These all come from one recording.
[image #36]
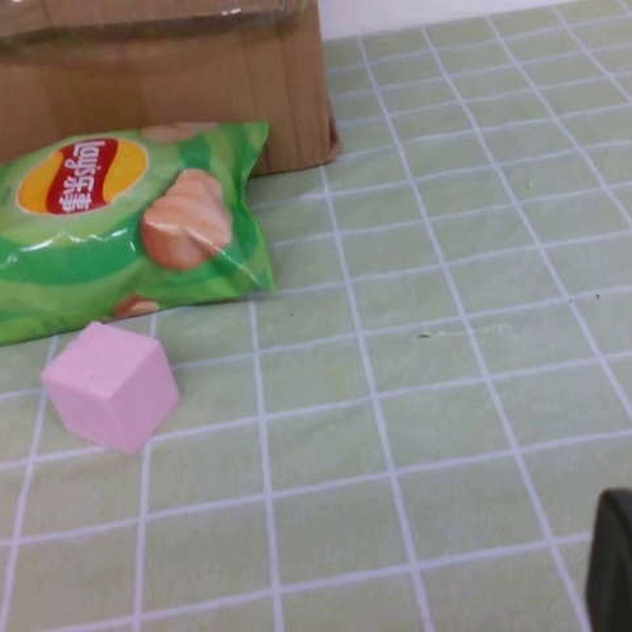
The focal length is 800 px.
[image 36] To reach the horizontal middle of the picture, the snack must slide right.
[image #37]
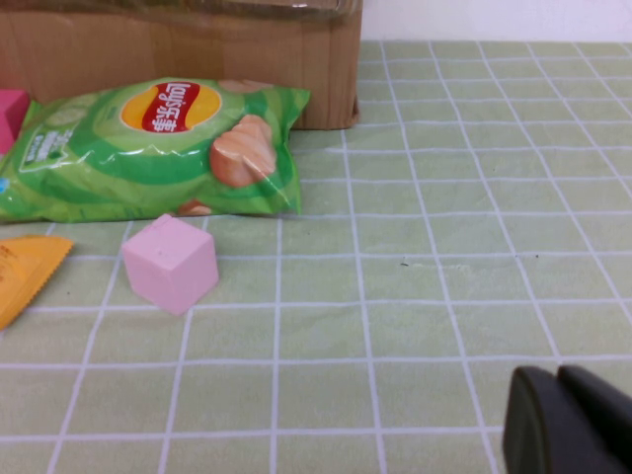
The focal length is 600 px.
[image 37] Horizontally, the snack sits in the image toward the left.
